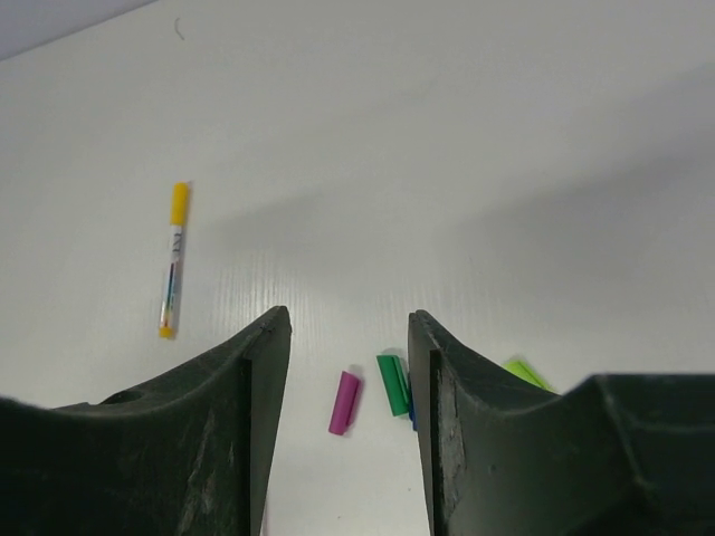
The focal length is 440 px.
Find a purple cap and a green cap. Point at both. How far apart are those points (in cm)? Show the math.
Purple cap: pixel (346, 396), depth ≈ 29.8 cm
Green cap: pixel (391, 367), depth ≈ 29.3 cm
Offset across the image ≈ 3.6 cm
Depth offset = 29.8 − 29.3 = 0.5 cm
Distance = √(offset across the image² + depth offset²) = √(3.6² + 0.5²) = 3.6 cm
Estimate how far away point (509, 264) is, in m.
0.296
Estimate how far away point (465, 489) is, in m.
0.078
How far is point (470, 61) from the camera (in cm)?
35.3
